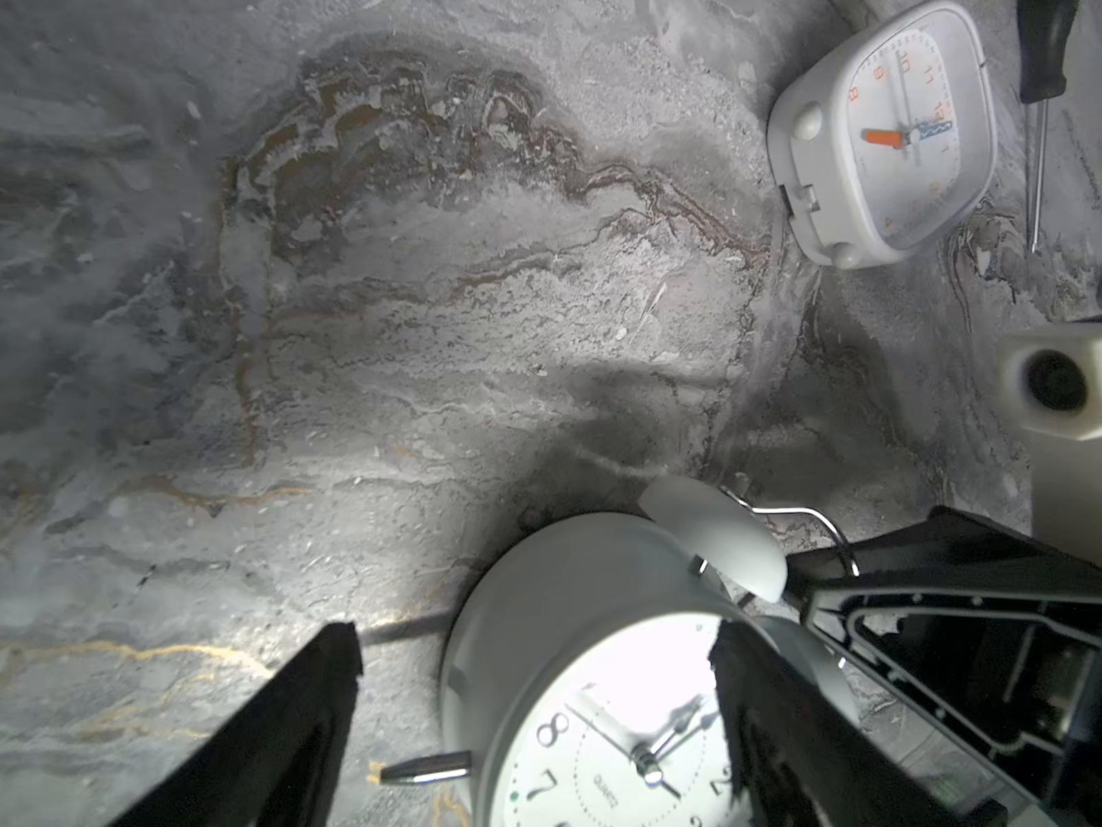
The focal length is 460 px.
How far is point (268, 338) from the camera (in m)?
0.135
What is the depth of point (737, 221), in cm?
21.6
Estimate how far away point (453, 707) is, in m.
0.149
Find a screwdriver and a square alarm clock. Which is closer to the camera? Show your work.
Screwdriver: pixel (1039, 38), depth: about 32.1 cm
Square alarm clock: pixel (883, 125), depth: about 20.3 cm
Comparison: 20.3 < 32.1
Closer: square alarm clock
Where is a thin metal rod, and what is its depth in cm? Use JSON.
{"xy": [1043, 105], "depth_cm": 34.1}
